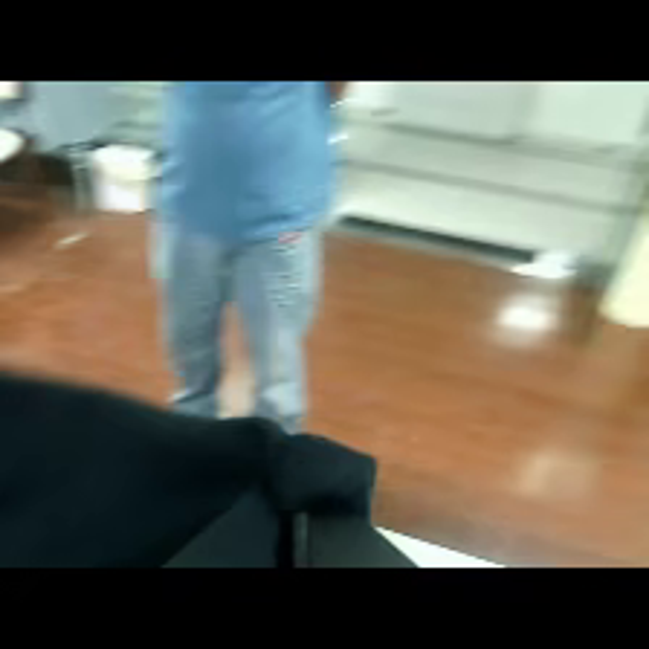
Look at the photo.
depth of the spot at pixel (256, 288) = 1.34 m
the spot at pixel (198, 186) depth estimate = 1.20 m
deeper of the spot at pixel (282, 340) and the spot at pixel (178, 143) = the spot at pixel (282, 340)
viewer distance to the spot at pixel (186, 291) = 1.41 m
the spot at pixel (273, 360) z distance from camera = 1.46 m
